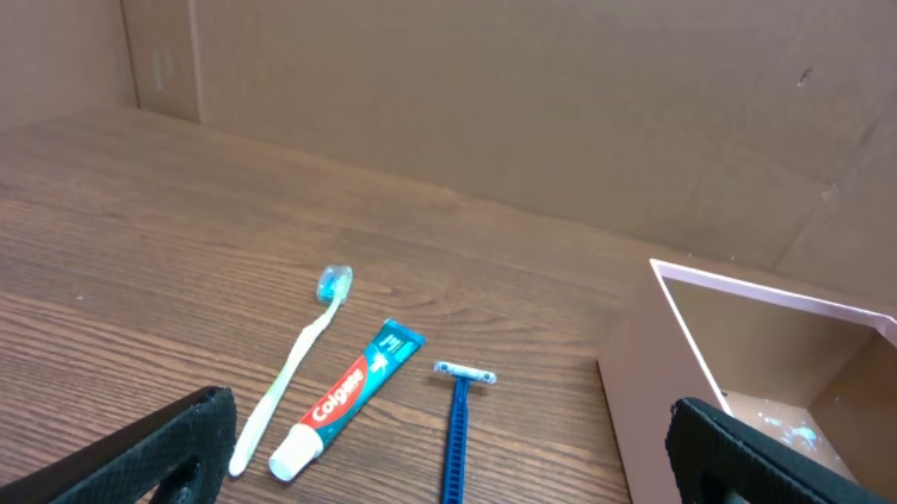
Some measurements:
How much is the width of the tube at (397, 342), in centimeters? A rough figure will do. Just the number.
2
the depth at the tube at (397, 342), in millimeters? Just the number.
337
